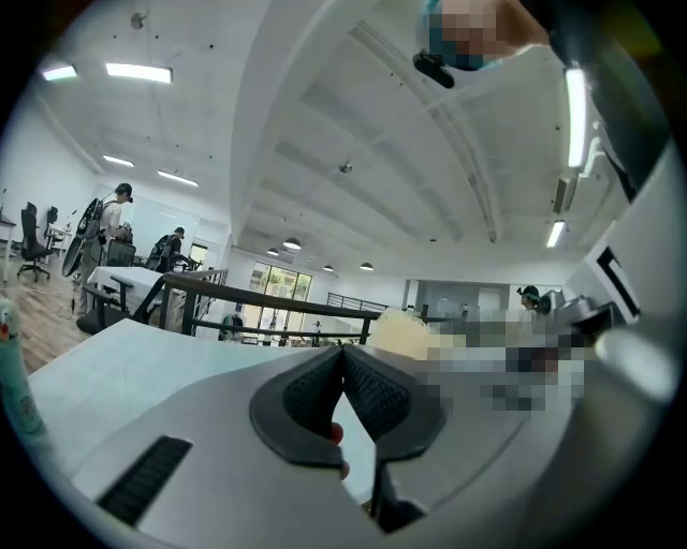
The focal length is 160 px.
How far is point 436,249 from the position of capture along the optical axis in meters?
5.209

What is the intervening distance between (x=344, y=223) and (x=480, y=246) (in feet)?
14.784

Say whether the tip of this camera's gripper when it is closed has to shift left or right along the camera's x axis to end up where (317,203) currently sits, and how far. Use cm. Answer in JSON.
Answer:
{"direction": "left", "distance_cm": 69.7}

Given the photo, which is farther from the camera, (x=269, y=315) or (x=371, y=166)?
(x=269, y=315)

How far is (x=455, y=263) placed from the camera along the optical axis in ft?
15.269

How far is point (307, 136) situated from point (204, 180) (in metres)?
3.575

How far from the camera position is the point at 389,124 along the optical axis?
1845 mm

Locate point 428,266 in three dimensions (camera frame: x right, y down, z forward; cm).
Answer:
(311.9, -8.1, 529.3)

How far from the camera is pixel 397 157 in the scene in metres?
2.430

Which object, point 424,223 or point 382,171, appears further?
point 424,223

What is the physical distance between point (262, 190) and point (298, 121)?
8.680 feet

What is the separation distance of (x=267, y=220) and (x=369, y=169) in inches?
174.99

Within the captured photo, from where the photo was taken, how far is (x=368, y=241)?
257.31 inches

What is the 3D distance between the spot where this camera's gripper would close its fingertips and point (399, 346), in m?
0.048

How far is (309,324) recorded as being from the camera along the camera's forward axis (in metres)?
8.033

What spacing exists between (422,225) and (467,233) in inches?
57.67

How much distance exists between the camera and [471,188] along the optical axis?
226.1cm

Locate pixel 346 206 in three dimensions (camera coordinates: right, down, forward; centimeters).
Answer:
(16.6, -180.3, 448.7)

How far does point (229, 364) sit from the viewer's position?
0.504m

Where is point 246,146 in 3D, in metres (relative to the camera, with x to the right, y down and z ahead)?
(-0.825, -1.078, 1.099)

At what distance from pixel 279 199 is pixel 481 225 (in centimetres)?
589.1

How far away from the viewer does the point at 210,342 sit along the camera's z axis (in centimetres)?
60.2

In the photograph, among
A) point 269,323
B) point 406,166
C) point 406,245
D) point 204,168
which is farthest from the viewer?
point 269,323

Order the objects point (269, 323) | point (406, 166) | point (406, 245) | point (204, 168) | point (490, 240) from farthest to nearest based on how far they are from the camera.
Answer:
point (269, 323) → point (406, 245) → point (490, 240) → point (204, 168) → point (406, 166)

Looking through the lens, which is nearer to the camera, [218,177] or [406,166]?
[406,166]

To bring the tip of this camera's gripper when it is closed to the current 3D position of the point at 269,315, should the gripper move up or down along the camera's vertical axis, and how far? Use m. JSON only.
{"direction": "down", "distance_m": 2.308}

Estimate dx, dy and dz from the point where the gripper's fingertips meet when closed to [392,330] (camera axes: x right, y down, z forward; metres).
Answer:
(0.039, 0.003, 0.026)
